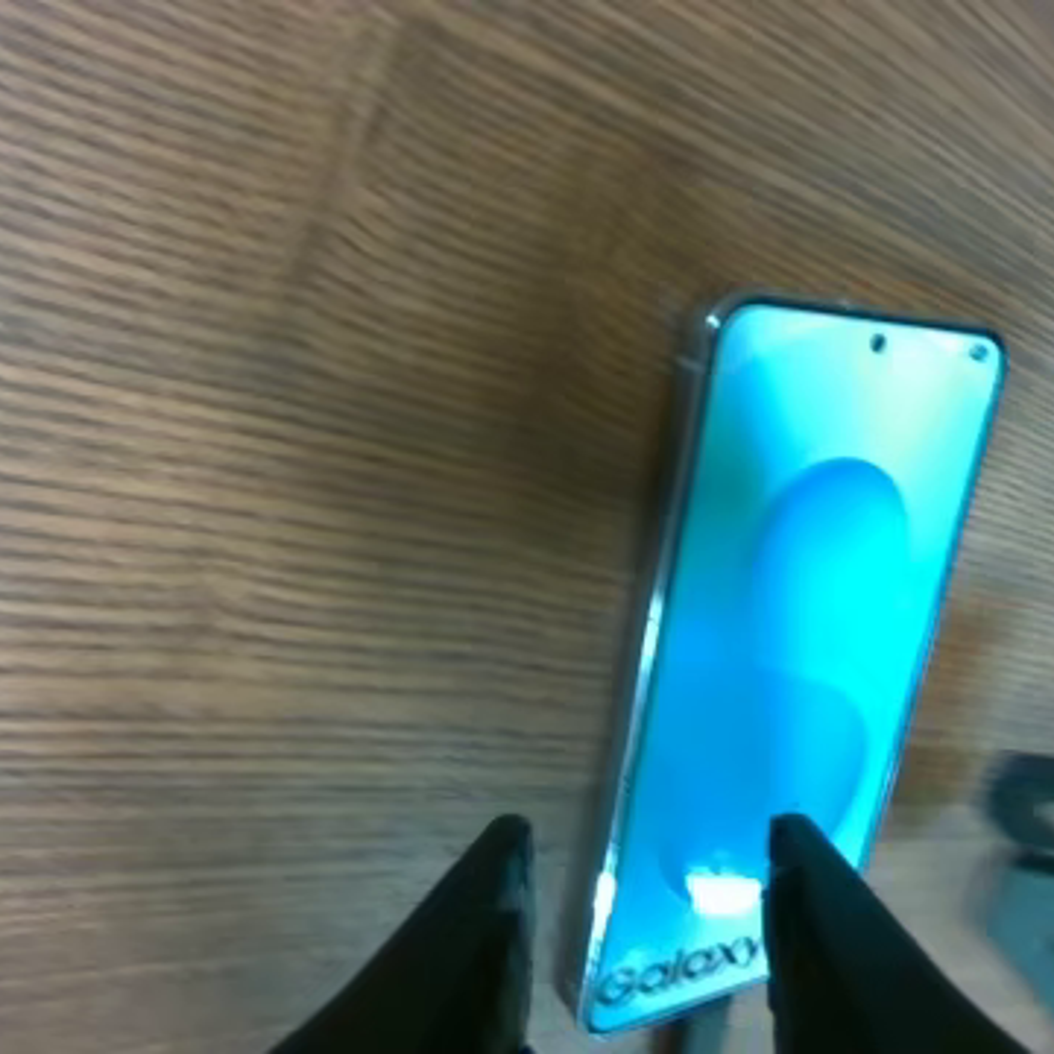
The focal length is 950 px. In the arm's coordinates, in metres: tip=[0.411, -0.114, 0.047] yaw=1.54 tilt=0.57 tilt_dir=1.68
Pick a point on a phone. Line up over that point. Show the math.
Phone: pixel (838, 408)
Where the gripper would land: (437, 625)
Error right in the image ≈ 0.069 m
Error up in the image ≈ 0.027 m
Image right, in the arm's axes = (cos(yaw), sin(yaw)) = (cos(1.54), sin(1.54)) = (0.031, 1.000)
Image up, in the arm's axes = (-sin(yaw), cos(yaw)) = (-1.000, 0.031)
Move = error right · image right + error up · image up = 0.069 · (0.031, 1.000) + 0.027 · (-1.000, 0.031) = (-0.025, 0.070) m
Target = tip + move = (0.411, -0.114) + (-0.025, 0.070) = (0.386, -0.044) m
Length of the move = √((-0.025)² + 0.070²) = 0.074 m
Lined up before the move (within 0.02 m)? 0.074 ≥ 0.02, so no
